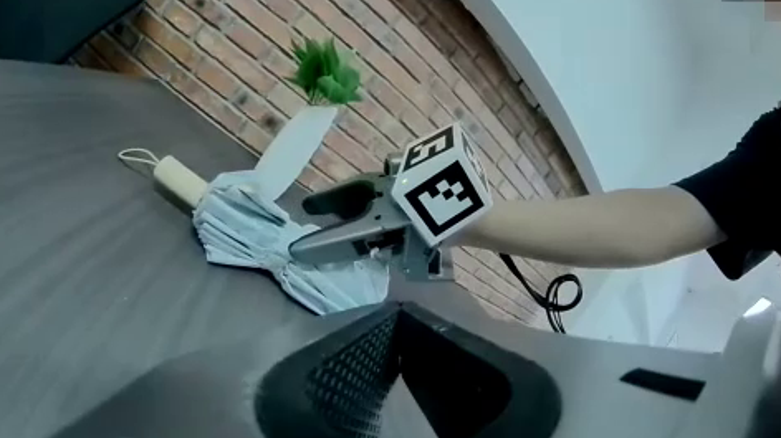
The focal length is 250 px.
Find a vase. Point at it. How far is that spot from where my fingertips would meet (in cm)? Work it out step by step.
Where the fingertips would meet: at (418, 299), depth ≈ 11.0 cm
Vase: at (300, 136), depth ≈ 41.9 cm
Ahead = object depth − fingertip depth = 41.9 − 11.0 = 30.9 cm
Right of the fingertips ≈ -18.7 cm
Down from the fingertips ≈ -13.9 cm
Distance = √(ahead² + right² + down²) = √(30.9² + (-18.7)² + (-13.9)²) = 38.7 cm
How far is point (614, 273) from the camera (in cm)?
105.7
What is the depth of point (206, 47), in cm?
47.2
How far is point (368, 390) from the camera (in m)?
0.080
